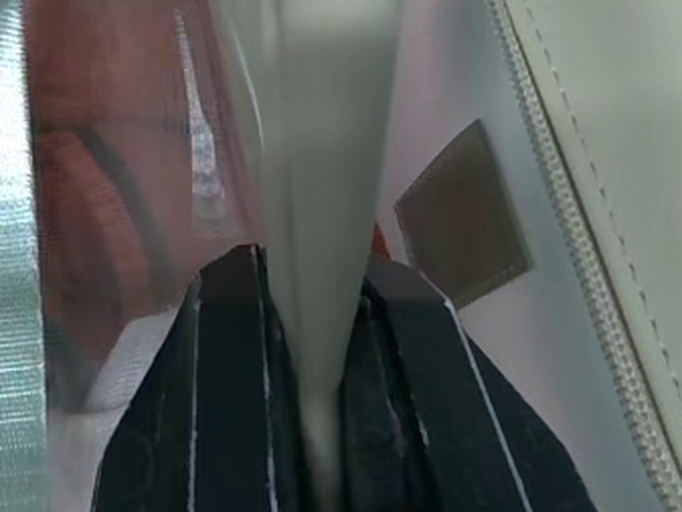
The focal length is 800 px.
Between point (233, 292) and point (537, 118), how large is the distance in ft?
0.19

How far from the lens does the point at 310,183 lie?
6.9 centimetres

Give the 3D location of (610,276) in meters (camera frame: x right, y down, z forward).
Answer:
(0.033, 0.002, 0.105)

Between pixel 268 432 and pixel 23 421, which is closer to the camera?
pixel 268 432

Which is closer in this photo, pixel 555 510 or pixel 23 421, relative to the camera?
pixel 555 510

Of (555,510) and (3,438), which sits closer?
(555,510)

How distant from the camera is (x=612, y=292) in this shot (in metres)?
0.10

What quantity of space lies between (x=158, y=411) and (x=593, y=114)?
0.07 meters

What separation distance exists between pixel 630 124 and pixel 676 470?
43 mm

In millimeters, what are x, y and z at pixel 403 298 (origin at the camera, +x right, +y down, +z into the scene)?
(5, 4, 74)

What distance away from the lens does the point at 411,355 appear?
0.07 m

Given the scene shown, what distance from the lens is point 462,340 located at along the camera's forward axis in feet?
0.24

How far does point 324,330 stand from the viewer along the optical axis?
6.9cm

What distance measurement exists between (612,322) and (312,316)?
5.0cm

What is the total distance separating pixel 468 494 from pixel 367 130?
0.03 meters

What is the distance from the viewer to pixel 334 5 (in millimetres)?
70

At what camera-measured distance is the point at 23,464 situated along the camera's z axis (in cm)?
10.0

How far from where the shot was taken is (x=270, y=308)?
71mm

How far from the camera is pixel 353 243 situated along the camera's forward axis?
0.231 ft

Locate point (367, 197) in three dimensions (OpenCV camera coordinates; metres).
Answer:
(0.002, -0.005, 0.071)
